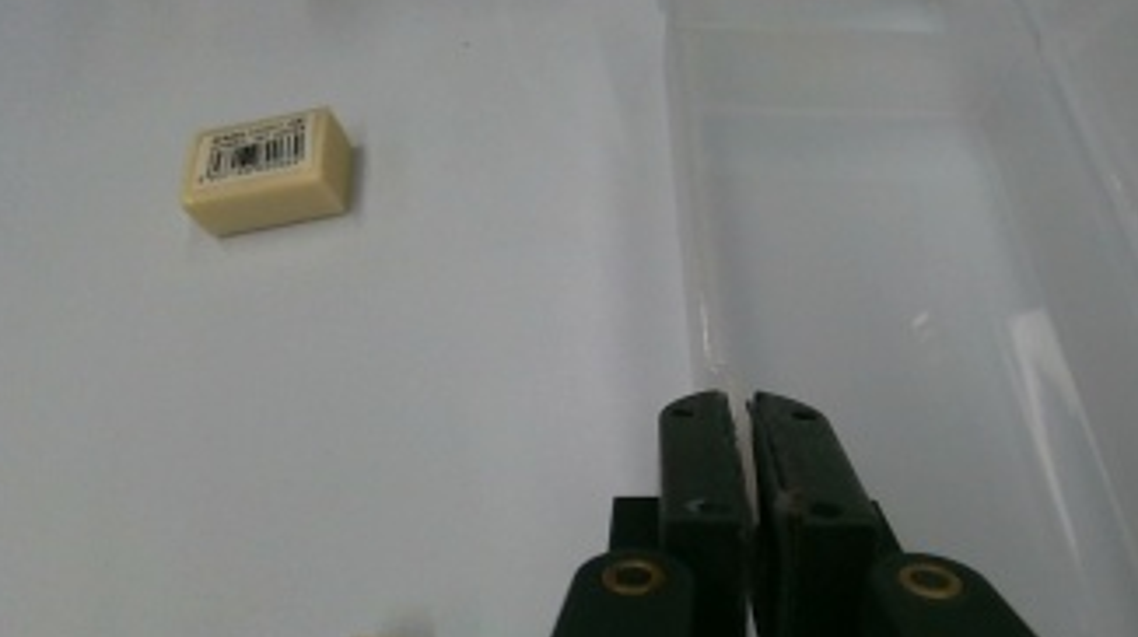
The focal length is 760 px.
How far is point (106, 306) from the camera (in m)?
0.171
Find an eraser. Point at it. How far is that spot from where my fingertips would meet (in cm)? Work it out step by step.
Where the fingertips would meet: pixel (721, 443), depth: about 11.2 cm
Eraser: pixel (267, 176), depth: about 16.5 cm
Forward = object depth - fingertip depth = 16.5 - 11.2 = 5.3 cm
Right of the fingertips: about -9.5 cm
Down from the fingertips: about -5.5 cm
Straight-line distance = sqrt(forward^2 + right^2 + down^2) = sqrt(5.3^2 + (-9.5)^2 + (-5.5)^2) = 12.2 cm
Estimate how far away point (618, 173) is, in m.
0.170
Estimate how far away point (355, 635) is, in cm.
12.9
